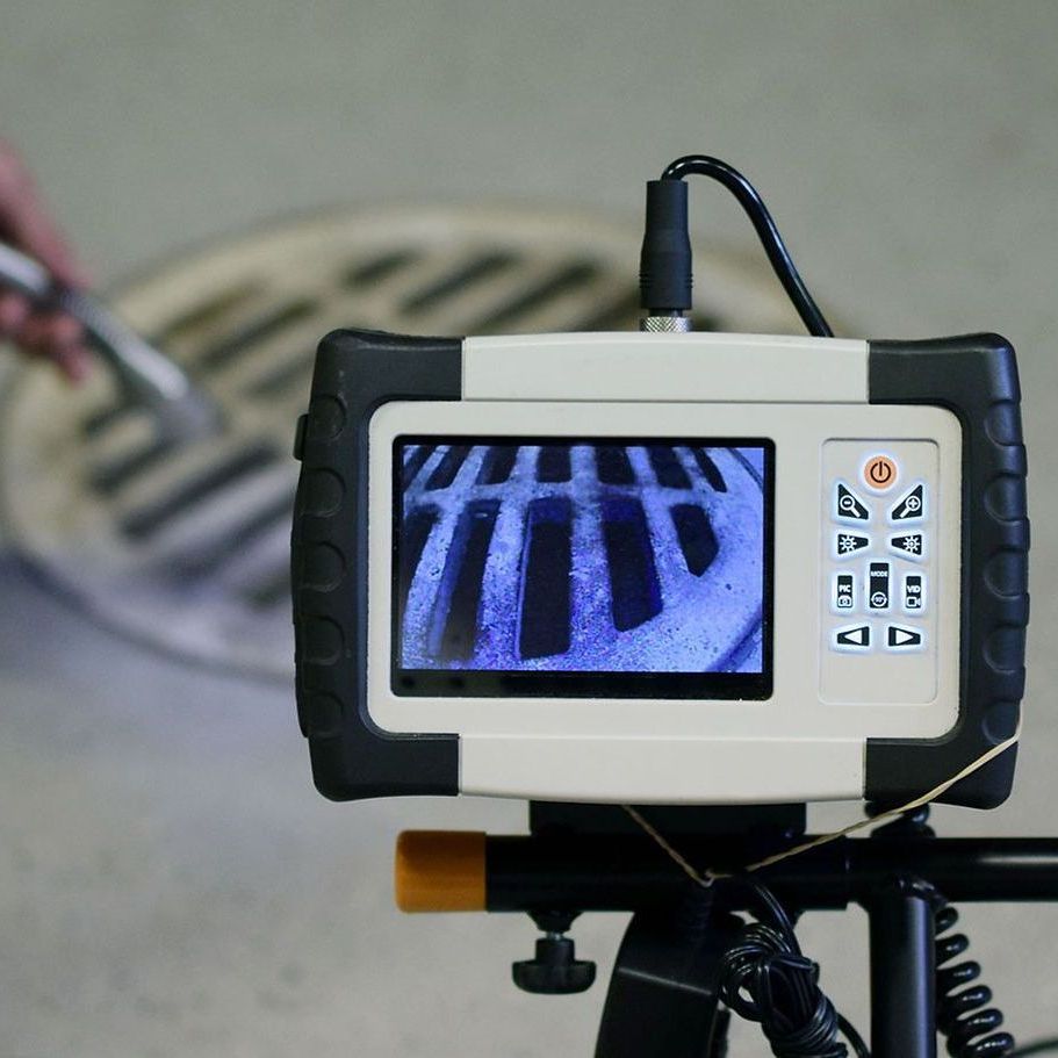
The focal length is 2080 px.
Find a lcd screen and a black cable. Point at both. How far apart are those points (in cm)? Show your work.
Lcd screen: pixel (584, 566), depth ~ 55.5 cm
Black cable: pixel (761, 229), depth ~ 59.6 cm
Offset in the image plane ~ 10.9 cm
Depth offset = 59.6 - 55.5 = 4.1 cm
Distance = sqrt(offset in the image plane**2 + depth offset**2) = sqrt(10.9**2 + 4.1**2) = 11.6 cm
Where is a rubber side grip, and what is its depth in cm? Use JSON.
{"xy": [983, 565], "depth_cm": 54.2}
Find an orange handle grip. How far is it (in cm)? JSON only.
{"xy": [440, 871], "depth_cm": 59.2}
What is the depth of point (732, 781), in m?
0.55
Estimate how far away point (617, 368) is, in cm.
54.5
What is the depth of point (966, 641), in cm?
54.6
